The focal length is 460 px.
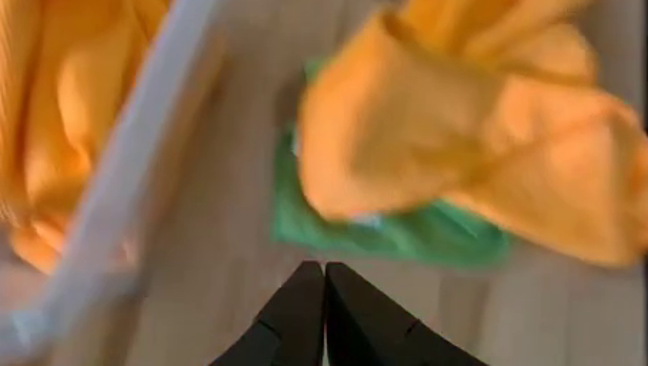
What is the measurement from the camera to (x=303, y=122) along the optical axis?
272mm

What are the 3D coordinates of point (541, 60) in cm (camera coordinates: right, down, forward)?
(12.9, -7.2, 28.9)

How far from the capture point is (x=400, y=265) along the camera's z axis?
0.963 ft

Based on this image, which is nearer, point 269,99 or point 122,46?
point 122,46

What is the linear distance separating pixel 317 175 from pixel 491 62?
12.2 cm

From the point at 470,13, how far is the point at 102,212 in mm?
247

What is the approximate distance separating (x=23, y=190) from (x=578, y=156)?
29.7 cm

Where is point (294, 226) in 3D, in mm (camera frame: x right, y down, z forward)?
(-19, 27, 285)

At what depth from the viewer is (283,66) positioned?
319 mm

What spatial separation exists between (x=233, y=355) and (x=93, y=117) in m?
0.158

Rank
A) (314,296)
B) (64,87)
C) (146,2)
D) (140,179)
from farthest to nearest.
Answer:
(146,2) > (64,87) > (140,179) > (314,296)

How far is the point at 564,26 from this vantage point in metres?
0.293

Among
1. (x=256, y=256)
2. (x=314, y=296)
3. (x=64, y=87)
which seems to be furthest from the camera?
(x=256, y=256)

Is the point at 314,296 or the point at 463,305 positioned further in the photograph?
the point at 463,305

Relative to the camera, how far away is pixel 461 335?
0.940 feet

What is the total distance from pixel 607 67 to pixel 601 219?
0.415ft

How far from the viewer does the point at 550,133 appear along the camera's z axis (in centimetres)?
28.5

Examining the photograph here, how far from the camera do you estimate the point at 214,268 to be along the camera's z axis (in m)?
0.279

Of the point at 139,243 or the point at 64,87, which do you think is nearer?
the point at 64,87

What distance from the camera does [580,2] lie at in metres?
0.298

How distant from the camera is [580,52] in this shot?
0.290m

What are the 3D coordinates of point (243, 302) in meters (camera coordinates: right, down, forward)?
(-0.049, 0.073, 0.276)

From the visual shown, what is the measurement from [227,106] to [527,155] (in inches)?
7.46
